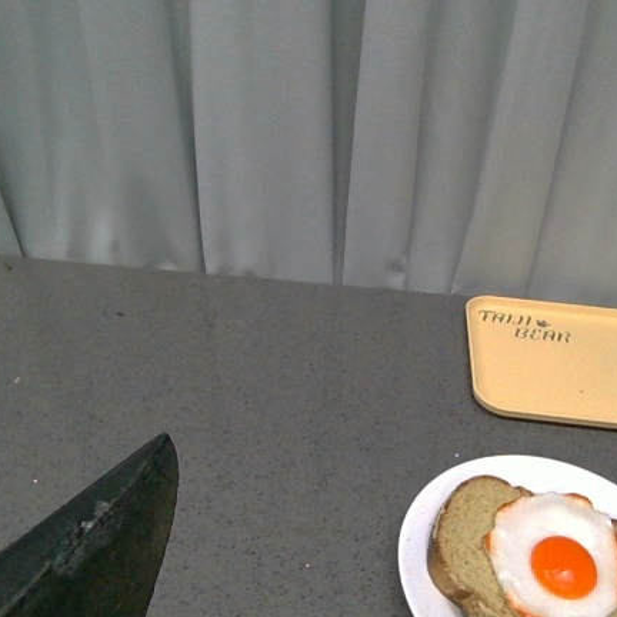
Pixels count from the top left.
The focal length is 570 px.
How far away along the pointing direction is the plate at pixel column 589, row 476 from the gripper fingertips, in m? 0.27 metres
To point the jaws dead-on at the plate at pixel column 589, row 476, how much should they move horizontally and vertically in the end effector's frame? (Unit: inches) 7 inches to the right; 10 inches down
